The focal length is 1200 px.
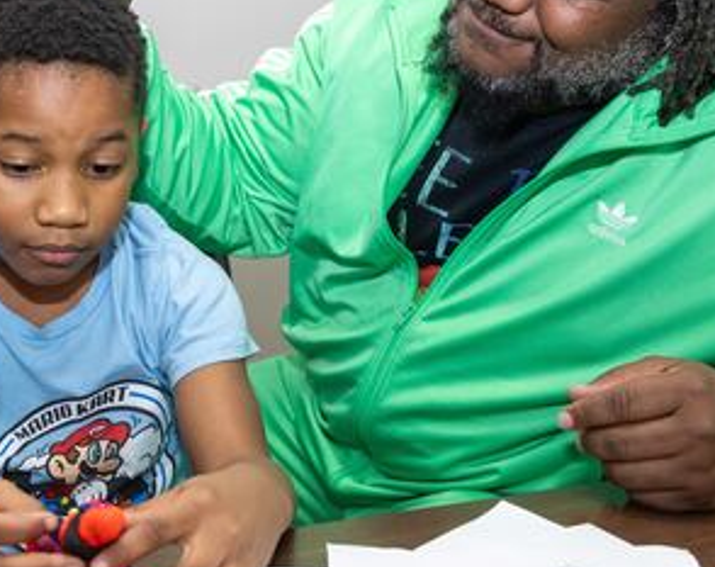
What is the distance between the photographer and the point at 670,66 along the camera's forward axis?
4.14 feet

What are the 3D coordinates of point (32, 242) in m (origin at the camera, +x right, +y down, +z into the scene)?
(-0.30, -0.04, 1.08)

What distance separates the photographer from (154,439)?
123 centimetres

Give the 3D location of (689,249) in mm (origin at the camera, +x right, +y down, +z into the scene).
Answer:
(346, -36, 1252)

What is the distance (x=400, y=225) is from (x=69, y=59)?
466mm

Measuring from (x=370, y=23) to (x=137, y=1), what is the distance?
1.17 meters

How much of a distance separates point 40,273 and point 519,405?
52 cm

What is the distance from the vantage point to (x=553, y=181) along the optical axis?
1267 millimetres

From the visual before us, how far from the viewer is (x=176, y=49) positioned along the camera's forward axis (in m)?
2.58

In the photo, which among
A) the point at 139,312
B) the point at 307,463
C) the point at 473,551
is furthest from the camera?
the point at 307,463

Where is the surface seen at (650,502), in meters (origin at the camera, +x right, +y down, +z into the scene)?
(0.26, 0.20, 1.09)

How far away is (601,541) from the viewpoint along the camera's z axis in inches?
40.5

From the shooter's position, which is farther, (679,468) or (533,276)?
(533,276)

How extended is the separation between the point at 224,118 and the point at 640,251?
1.85 feet

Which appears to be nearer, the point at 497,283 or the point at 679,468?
the point at 679,468

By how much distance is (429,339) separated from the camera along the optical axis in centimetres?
129

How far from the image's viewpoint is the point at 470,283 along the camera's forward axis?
1291 mm

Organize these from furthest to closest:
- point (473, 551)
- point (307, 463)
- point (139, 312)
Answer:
point (307, 463) > point (139, 312) > point (473, 551)

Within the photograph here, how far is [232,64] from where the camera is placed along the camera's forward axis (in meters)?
2.64

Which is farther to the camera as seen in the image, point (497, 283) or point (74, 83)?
point (497, 283)

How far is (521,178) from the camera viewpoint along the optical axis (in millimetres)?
1377

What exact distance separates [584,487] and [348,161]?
0.47 m

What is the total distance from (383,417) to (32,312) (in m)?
0.40
